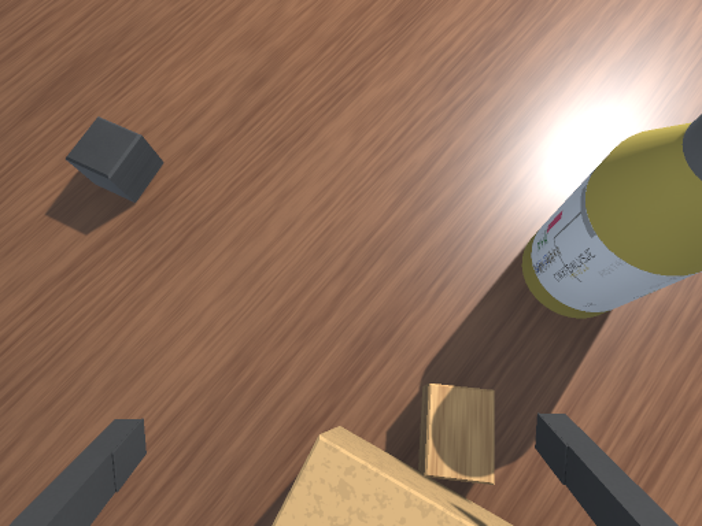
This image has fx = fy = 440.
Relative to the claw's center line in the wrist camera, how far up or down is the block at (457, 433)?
Should be 3.6 cm down.
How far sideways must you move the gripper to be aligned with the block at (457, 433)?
4.8 cm right, approximately.
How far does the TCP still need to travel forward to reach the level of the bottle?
Around 3.6 cm forward.
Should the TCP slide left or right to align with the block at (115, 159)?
Easy: left.
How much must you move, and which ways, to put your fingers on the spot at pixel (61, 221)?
Move the gripper 16.3 cm left, 4.8 cm up and 14.9 cm forward.
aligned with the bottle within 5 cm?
No
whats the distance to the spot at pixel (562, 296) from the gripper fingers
13.8 cm away.
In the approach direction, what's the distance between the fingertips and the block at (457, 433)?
About 5.9 cm.
